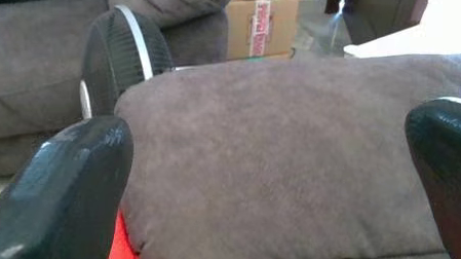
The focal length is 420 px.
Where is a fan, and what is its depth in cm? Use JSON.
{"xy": [126, 51], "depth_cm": 67.0}
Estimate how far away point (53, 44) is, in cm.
93.3
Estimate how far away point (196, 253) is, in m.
0.42
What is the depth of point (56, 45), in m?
0.93
